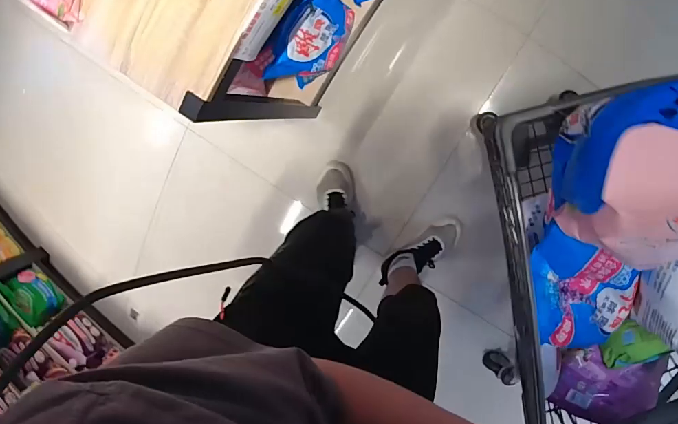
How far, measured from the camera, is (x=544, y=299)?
56.2 centimetres

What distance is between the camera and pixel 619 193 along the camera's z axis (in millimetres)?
224

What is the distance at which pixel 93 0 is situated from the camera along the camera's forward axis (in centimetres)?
66.2

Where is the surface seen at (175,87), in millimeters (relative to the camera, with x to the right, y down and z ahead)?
(-275, -204, 644)

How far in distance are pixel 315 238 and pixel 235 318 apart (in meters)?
0.232

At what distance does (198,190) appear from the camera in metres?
1.412

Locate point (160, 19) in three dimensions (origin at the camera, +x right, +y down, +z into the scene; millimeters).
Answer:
(-316, -329, 632)

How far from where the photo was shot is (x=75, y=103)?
2181 mm

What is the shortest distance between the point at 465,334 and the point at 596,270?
34.36 inches

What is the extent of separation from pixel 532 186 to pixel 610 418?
47.1cm

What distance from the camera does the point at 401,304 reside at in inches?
34.34

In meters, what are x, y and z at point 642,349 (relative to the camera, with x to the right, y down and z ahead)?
(0.551, 0.253, 0.599)

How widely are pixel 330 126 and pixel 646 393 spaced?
1085mm

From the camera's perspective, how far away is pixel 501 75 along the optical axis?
1086mm

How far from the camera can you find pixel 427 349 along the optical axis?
710mm

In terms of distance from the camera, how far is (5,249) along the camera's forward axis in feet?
4.946
